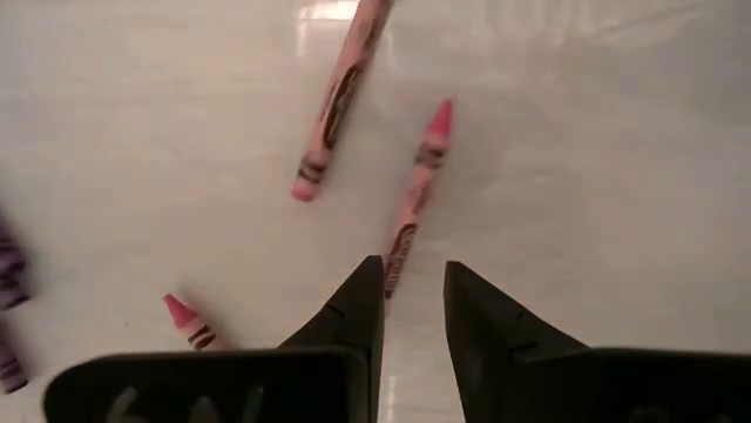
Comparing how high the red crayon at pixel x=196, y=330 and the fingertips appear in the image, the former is lower.
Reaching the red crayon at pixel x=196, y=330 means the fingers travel 7.9 centimeters to the left, 3.7 centimeters down and 2.3 centimeters forward.
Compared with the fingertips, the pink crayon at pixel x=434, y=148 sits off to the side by 0.8 centimeters to the right.
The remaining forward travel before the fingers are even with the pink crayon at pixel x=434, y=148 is 2.3 centimeters.
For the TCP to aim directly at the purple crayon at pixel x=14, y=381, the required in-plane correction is 16.5 centimeters to the left and 6.8 centimeters down.
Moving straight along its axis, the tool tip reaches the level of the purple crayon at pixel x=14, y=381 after 2.9 centimeters.
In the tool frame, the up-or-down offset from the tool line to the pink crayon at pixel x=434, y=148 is 3.3 centimeters up.
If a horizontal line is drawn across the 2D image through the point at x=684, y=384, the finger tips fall above it.
